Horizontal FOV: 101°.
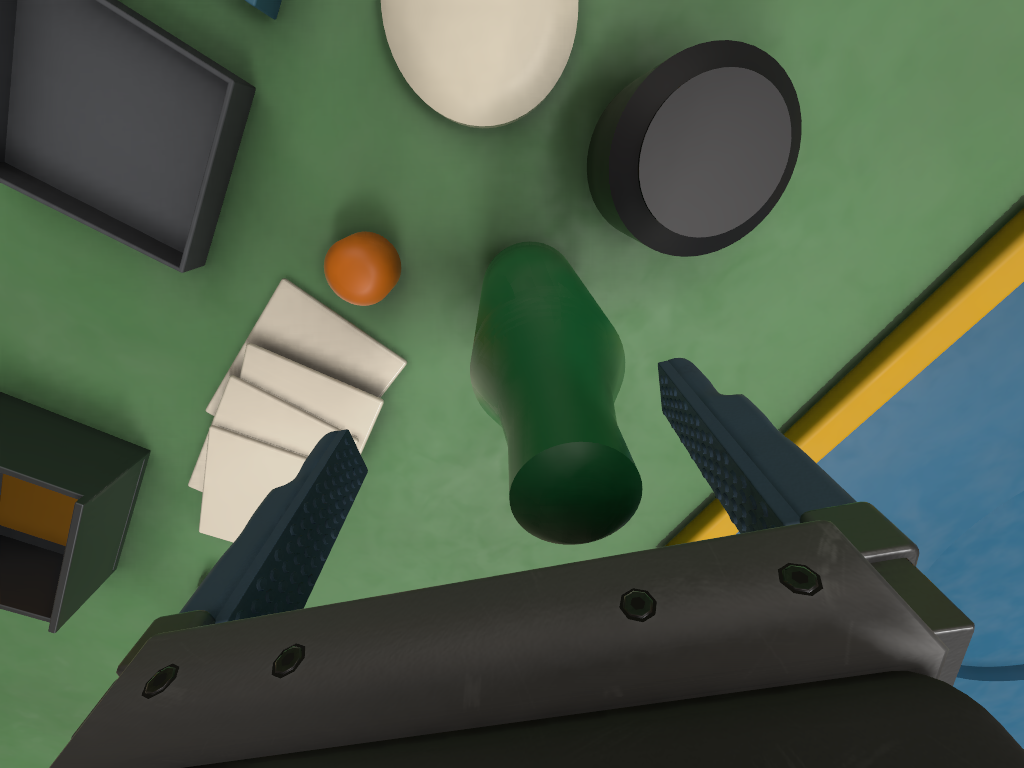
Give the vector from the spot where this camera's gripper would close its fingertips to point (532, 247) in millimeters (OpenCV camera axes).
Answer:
(14, -85, 72)

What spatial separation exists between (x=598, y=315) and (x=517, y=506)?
7.4 centimetres

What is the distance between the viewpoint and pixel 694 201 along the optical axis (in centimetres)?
17.8

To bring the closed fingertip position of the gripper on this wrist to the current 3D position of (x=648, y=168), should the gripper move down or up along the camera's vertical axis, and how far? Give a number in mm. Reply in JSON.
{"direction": "up", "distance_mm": 100}

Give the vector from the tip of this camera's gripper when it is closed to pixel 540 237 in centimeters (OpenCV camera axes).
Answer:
(1.9, -9.6, 8.9)

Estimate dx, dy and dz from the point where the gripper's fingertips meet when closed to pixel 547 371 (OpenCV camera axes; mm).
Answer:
(13, -16, -36)

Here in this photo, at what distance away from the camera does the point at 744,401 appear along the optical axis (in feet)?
0.367

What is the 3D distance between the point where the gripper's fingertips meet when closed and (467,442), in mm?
157

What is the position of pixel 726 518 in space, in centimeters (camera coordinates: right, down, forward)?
(16.1, 10.1, 32.1)

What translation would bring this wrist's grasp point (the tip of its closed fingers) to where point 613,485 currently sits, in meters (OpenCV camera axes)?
(0.024, 0.008, -0.065)

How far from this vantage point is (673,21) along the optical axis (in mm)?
200

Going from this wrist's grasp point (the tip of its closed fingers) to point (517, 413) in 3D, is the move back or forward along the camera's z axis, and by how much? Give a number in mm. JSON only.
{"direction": "back", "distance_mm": 42}

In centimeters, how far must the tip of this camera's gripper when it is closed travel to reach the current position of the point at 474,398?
13.7

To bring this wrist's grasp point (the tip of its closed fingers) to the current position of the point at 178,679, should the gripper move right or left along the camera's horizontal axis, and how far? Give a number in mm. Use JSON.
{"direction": "left", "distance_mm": 47}

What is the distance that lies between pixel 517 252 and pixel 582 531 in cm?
16.1

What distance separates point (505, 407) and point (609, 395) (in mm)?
30

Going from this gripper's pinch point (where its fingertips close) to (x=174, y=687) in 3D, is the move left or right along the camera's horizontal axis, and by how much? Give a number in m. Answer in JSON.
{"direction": "left", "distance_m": 0.046}

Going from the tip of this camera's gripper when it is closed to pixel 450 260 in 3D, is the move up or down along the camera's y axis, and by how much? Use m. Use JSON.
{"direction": "up", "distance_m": 0.084}

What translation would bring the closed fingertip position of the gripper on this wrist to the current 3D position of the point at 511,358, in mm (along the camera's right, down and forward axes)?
(3, -21, -24)

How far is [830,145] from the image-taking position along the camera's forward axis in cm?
22.5
